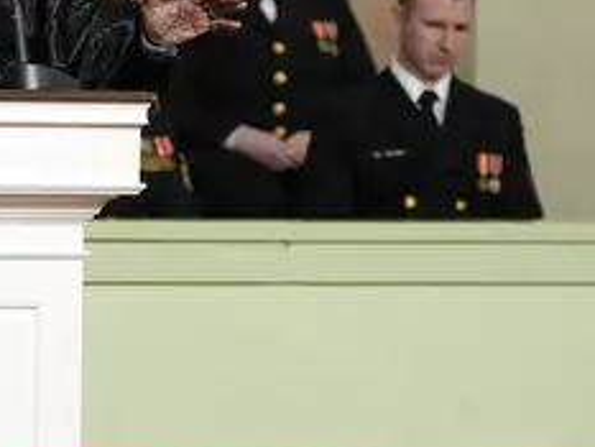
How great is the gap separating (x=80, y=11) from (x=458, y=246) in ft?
8.96

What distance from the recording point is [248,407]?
50.5ft

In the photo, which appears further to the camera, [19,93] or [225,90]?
[225,90]

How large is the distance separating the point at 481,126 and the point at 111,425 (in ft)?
9.65

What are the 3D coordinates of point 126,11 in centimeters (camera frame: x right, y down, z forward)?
(-32, -40, 1286)

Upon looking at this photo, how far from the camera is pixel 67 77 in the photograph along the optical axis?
1173 centimetres

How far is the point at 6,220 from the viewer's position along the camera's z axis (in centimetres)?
1132

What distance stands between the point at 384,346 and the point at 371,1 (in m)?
5.69

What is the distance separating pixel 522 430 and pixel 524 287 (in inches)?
13.2

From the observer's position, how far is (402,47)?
17923mm

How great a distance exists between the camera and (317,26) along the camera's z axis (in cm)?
1898

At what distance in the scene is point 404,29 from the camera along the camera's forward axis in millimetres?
17938

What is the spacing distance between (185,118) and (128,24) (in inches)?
223

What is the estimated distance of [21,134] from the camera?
11.2 meters

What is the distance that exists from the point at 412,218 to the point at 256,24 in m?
1.45

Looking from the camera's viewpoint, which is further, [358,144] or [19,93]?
[358,144]

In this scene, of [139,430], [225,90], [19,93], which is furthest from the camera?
[225,90]

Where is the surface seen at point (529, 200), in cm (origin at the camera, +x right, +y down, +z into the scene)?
(60, -6, 1790)

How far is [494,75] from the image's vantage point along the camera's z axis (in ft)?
67.9

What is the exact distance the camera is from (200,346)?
1538 cm

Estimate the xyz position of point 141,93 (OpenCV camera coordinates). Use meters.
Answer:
(-0.26, -0.21, 11.34)

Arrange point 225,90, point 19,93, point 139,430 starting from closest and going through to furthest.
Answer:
point 19,93 → point 139,430 → point 225,90

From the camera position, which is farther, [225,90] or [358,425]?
[225,90]
